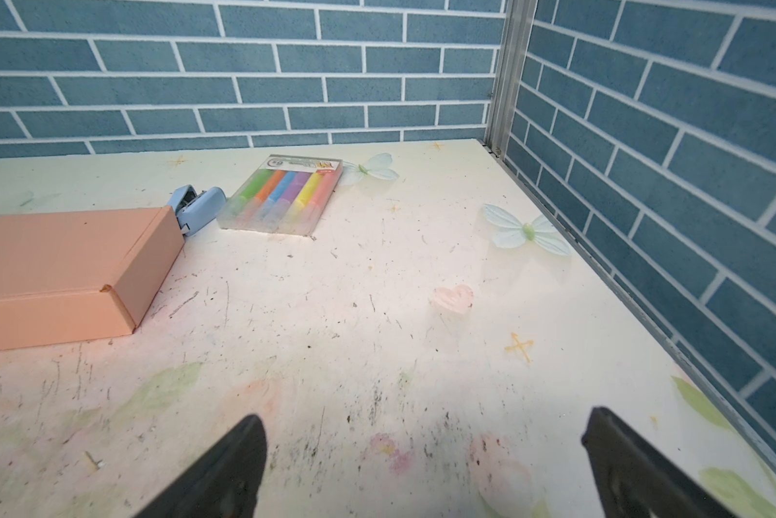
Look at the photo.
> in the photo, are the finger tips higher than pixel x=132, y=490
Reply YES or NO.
YES.
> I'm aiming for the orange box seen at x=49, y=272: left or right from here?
Going by the photo, left.
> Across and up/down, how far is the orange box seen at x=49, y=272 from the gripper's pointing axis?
Move 26.8 cm left and 3.9 cm down.
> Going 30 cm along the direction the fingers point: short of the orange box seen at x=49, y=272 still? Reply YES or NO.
NO.
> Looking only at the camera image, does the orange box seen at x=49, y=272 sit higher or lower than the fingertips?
In the camera image, the orange box seen at x=49, y=272 appears higher than the fingertips.
